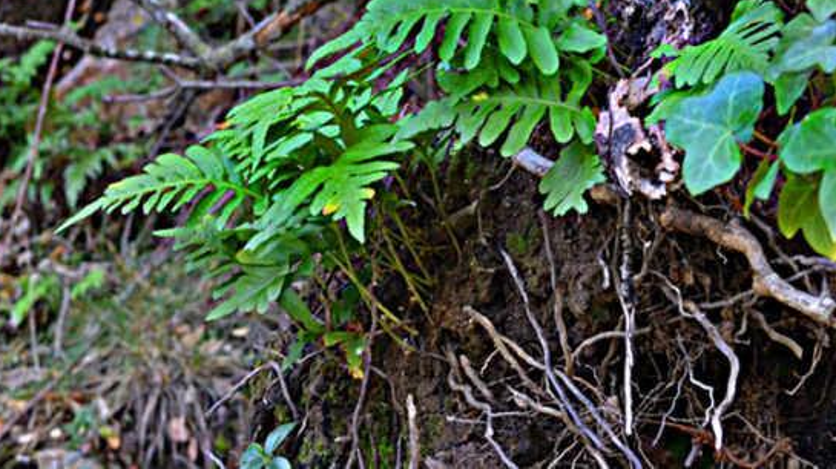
> Q: distance between the fern frond located at (480, 16) and the exposed root located at (757, 262)? A rough figure will do. Answer in a sentence.
They're about 21 centimeters apart.
> What distance is the green fern leaf located at (169, 186) from the camera at? A rough figure will do. Answer in a sentence.
It's roughly 75 centimeters from the lens.
> Along the viewing direction, how far away is the fern frond located at (480, 16)? A rough figure will do. Answer in a sentence.
I'd estimate 73 centimeters.
